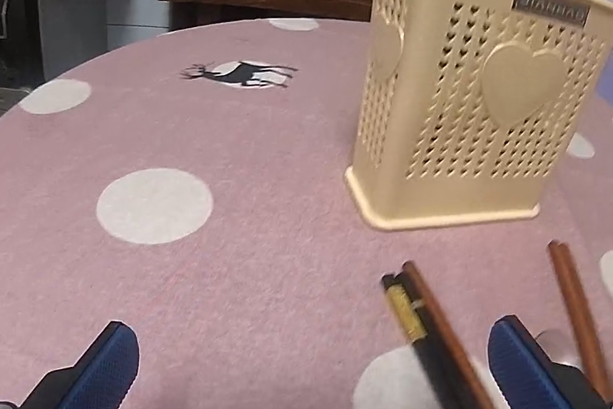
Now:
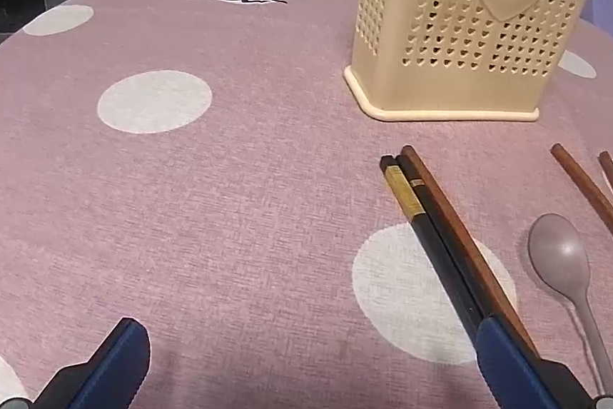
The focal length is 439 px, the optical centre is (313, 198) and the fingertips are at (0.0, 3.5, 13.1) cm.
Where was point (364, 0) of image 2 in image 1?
[367, 106]
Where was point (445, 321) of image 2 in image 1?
out of view
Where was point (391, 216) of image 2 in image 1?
[391, 339]
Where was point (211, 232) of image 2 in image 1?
[216, 359]
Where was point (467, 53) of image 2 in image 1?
[470, 161]
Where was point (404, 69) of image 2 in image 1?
[406, 182]
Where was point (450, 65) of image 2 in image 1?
[453, 174]
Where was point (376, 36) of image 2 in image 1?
[379, 147]
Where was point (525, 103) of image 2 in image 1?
[526, 201]
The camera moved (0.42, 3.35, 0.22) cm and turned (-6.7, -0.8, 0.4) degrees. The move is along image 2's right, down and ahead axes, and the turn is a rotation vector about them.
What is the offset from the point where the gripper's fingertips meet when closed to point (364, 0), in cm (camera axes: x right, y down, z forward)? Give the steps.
Same point in image 1: (367, 106)
Lens distortion: too large to triangulate
Depth ≈ 24.1 cm
Right of the camera ≈ 3.0 cm
Down from the camera ≈ -11.8 cm
Offset = (right, down, depth) - fingertips = (3.0, -11.8, 24.1) - (0.0, 3.5, 13.1) = (3.0, -15.3, 11.0) cm
Between the fingers? no
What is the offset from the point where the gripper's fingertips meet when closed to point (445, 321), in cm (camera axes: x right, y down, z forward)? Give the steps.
Same point in image 1: out of view, so can't triangulate
Depth ≈ 15.8 cm
Right of the camera ≈ 5.1 cm
Down from the camera ≈ 4.7 cm
Offset = (right, down, depth) - fingertips = (5.1, 4.7, 15.8) - (0.0, 3.5, 13.1) = (5.1, 1.2, 2.7) cm
Between the fingers? no
